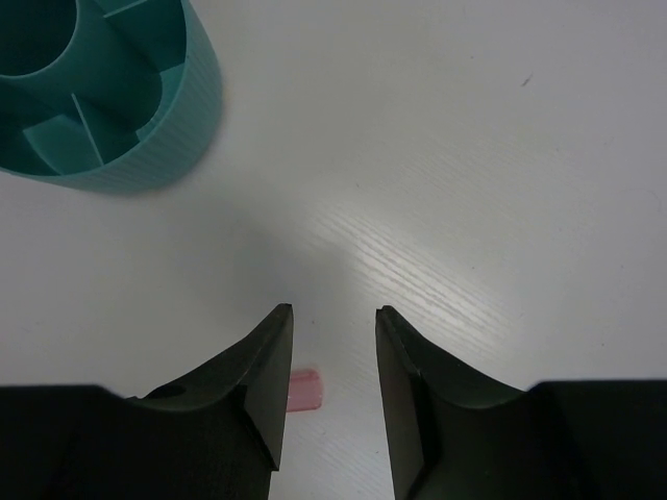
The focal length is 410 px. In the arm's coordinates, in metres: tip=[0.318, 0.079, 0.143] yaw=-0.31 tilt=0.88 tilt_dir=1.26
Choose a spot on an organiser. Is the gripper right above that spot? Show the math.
Organiser: pixel (94, 94)
Going straight down, the gripper lands at: (336, 288)
Offset right in the picture ≈ -0.131 m
Offset up in the picture ≈ 0.113 m
Picture right, in the arm's axes = (cos(yaw), sin(yaw)) = (cos(-0.31), sin(-0.31)) = (0.952, -0.305)
Picture up, in the arm's axes = (-sin(yaw), cos(yaw)) = (0.305, 0.952)
Move = offset right * picture right + offset up * picture up = -0.131 * (0.952, -0.305) + 0.113 * (0.305, 0.952) = (-0.090, 0.148) m
Goal = tip + move = (0.318, 0.079) + (-0.090, 0.148) = (0.228, 0.227) m
Length of the move = sqrt((-0.090)^2 + 0.148^2) = 0.173 m
Lined up (within 0.02 m)? 0.173 >= 0.02, so no
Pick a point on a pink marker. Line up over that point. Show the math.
Pink marker: pixel (304, 389)
Going straight down, the gripper lands at: (336, 288)
Offset right in the picture ≈ -0.024 m
Offset up in the picture ≈ -0.073 m
Picture right, in the arm's axes = (cos(yaw), sin(yaw)) = (cos(-0.31), sin(-0.31)) = (0.952, -0.305)
Picture up, in the arm's axes = (-sin(yaw), cos(yaw)) = (0.305, 0.952)
Move = offset right * picture right + offset up * picture up = -0.024 * (0.952, -0.305) + (-0.073) * (0.305, 0.952) = (-0.045, -0.062) m
Goal = tip + move = (0.318, 0.079) + (-0.045, -0.062) = (0.273, 0.017) m
Length of the move = sqrt((-0.045)^2 + (-0.062)^2) = 0.077 m
Lined up already (within 0.02 m)? 0.077 >= 0.02, so no
